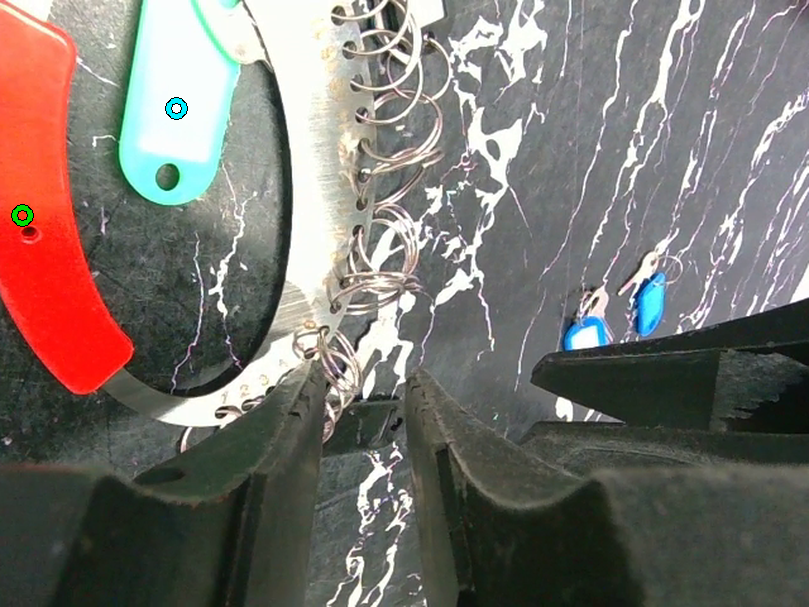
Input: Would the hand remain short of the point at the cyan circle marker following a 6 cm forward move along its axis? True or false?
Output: False.
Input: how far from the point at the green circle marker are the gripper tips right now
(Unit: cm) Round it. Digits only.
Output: 9
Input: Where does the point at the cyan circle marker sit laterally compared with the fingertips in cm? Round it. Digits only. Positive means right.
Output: -4
